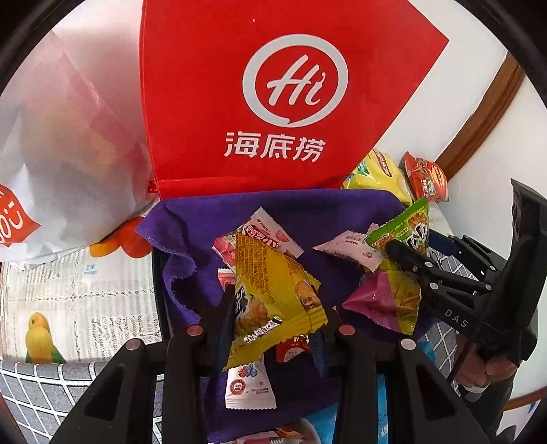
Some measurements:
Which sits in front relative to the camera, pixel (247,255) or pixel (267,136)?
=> Pixel (247,255) is nearer the lens.
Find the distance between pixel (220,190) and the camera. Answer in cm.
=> Roughly 20.5 centimeters from the viewpoint.
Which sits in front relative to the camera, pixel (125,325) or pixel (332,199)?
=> Pixel (125,325), by the look of it.
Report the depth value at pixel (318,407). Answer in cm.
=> Estimated at 11.7 centimeters.
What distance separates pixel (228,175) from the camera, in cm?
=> It's 19.6 centimeters away.
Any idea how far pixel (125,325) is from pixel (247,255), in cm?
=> The distance is about 14.1 centimeters.
